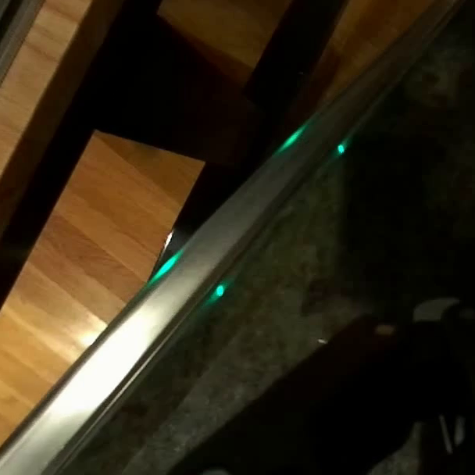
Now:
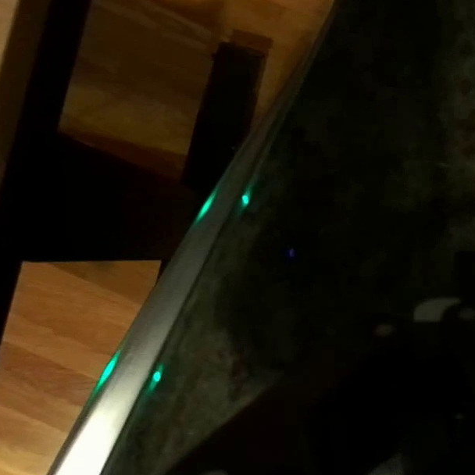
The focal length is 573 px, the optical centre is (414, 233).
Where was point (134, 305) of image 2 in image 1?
[170, 200]
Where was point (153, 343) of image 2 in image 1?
[227, 240]
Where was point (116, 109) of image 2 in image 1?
[196, 5]
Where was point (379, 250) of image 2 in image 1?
out of view
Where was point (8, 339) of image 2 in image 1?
hidden
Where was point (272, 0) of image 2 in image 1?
out of view
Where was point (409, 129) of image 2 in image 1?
out of view
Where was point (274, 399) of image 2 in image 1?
on the gripper
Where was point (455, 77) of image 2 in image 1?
out of view
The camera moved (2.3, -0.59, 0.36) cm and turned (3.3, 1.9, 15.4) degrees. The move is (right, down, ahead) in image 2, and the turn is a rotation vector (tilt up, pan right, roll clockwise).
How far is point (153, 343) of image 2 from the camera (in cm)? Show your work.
In image 1: (227, 240)
Lens distortion: small
Without the rotation = (227, 240) rotated by (-3.3, -1.9, -15.4) degrees = (218, 326)
Shift in x = 218 − 153 = 65 px
Pixels from centre = 218 − 414 = -196 px
Depth = (focal length × move right − pixels from centre × move ahead) / shift = (573 × 2.3 − (-196) × 0.36) / 65 = (1317.9 − (-70.56)) / 65 = 1388.46 / 65 = 21.4 cm
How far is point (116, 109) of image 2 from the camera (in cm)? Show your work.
In image 1: (196, 5)
Lens distortion: small
Without the rotation = (196, 5) rotated by (-3.3, -1.9, -15.4) degrees = (130, 107)
Shift in x = 130 − 116 = 14 px
Pixels from centre = 130 − 414 = -284 px
Depth = (focal length × move right − pixels from centre × move ahead) / shift = (573 × 2.3 − (-284) × 0.36) / 14 = (1317.9 − (-102.24)) / 14 = 1420.14 / 14 = 101.4 cm
